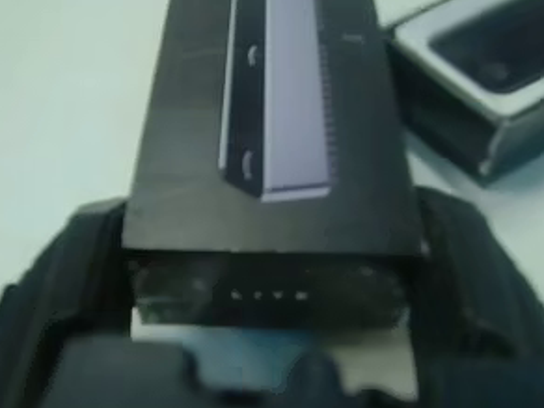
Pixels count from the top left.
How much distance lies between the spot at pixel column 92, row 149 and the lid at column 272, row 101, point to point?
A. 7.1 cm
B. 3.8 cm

A

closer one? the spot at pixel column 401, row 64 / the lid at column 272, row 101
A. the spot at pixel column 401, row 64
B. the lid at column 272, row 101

B

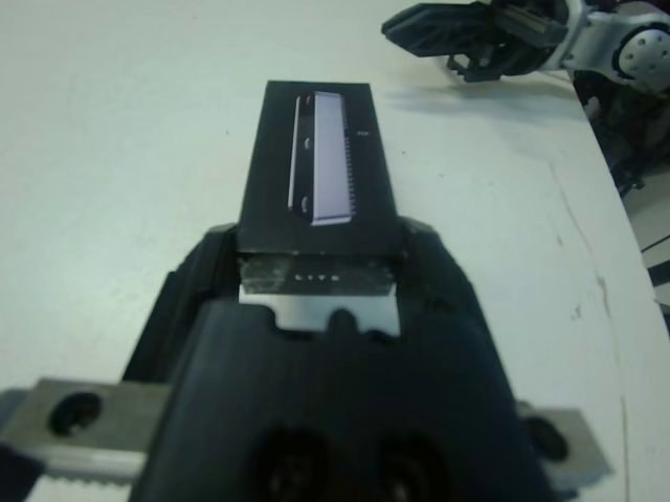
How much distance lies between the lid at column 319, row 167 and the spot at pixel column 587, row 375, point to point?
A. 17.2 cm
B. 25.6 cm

A

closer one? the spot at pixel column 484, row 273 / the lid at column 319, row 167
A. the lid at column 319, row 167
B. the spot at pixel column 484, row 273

A

